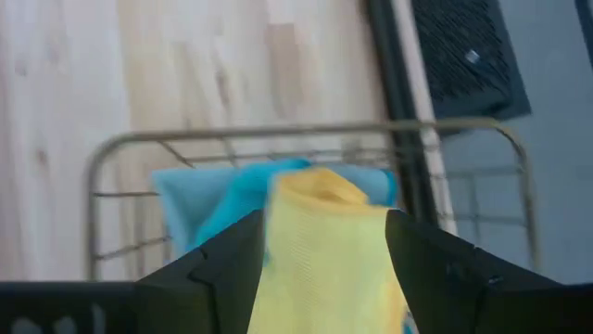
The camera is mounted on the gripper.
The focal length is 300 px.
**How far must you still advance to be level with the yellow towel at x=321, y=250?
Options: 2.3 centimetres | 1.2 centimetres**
2.3 centimetres

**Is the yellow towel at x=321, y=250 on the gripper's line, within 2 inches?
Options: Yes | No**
Yes

